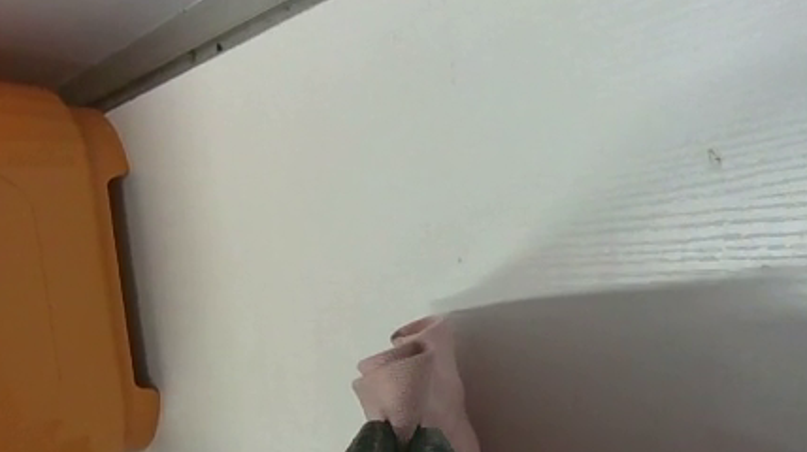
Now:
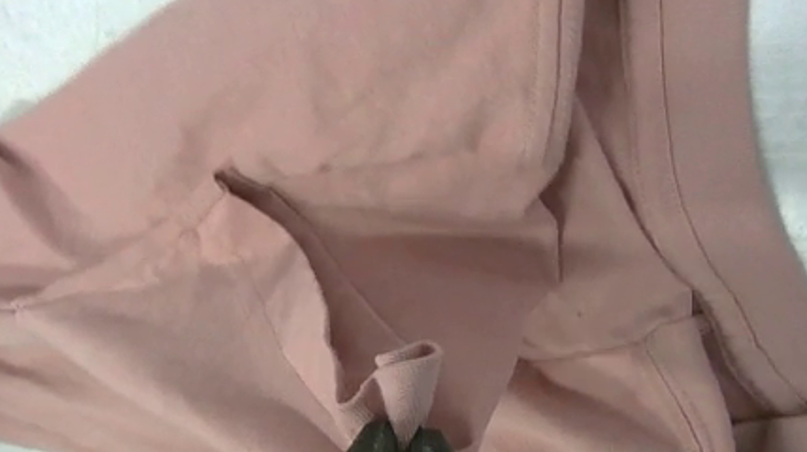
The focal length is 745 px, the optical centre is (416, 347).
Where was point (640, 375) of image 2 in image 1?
out of view
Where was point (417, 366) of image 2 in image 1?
moved
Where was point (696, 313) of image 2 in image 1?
out of view
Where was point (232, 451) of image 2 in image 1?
out of view
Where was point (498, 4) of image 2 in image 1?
out of view
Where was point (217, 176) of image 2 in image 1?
out of view
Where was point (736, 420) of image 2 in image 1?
out of view
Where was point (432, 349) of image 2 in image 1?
moved
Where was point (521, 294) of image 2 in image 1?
out of view
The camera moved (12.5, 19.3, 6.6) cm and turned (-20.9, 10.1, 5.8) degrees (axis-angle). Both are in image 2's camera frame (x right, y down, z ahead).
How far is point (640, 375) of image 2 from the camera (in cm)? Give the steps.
In image 1: out of view, so can't triangulate
Estimated depth ≈ 21.7 cm
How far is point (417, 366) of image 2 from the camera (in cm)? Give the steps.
In image 1: it moved, so can't triangulate
Estimated depth ≈ 13.8 cm
